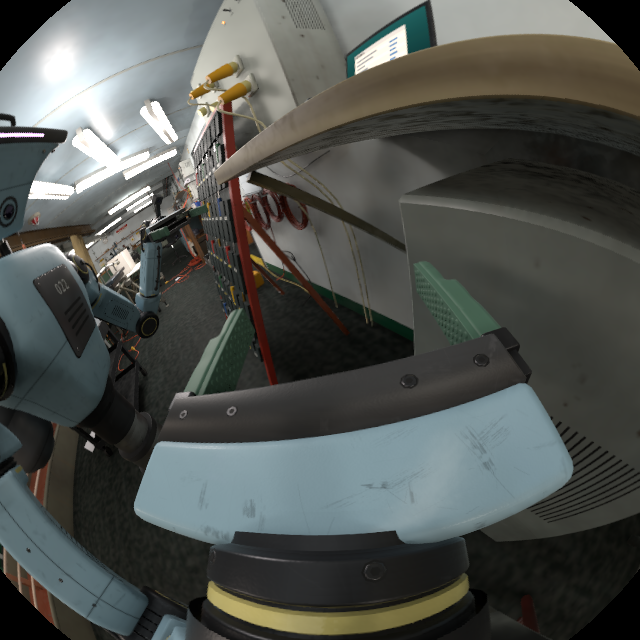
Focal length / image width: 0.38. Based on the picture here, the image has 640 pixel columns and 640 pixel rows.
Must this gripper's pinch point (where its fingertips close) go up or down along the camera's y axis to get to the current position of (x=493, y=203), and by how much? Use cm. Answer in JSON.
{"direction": "up", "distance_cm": 8.2}

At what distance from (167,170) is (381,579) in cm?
631.8

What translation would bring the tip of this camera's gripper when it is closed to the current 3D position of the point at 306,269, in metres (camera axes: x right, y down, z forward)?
(-0.120, -0.416, 1.892)

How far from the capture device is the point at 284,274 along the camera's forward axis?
256.8 cm

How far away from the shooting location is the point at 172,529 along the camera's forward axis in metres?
0.037

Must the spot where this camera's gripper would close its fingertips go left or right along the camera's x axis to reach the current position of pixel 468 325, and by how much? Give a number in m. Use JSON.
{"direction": "right", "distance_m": 0.052}

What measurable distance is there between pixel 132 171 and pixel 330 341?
3813mm

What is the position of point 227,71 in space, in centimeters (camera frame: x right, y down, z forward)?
(-36.8, -98.9, 55.7)

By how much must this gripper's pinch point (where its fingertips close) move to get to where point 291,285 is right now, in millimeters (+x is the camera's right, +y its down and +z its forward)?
(-287, -328, 2237)

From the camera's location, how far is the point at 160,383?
1.786 metres

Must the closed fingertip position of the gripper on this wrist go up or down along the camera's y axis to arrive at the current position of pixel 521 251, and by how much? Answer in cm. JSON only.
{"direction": "up", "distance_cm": 4.1}

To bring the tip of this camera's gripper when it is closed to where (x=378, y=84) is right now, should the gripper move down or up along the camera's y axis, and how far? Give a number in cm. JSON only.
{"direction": "up", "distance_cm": 15.3}

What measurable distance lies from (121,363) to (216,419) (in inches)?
133.41

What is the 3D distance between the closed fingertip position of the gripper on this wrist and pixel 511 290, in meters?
0.165

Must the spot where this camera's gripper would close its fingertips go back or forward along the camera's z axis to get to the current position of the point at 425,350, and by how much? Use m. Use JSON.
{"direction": "forward", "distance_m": 0.176}

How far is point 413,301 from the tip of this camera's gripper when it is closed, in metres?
0.182

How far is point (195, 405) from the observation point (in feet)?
0.235

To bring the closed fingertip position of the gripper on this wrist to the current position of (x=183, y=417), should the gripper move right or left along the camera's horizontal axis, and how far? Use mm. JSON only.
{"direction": "left", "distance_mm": 51}

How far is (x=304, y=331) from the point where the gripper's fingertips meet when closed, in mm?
1622

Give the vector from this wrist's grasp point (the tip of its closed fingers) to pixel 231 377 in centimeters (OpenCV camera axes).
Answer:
(-5.2, 4.4, -3.1)
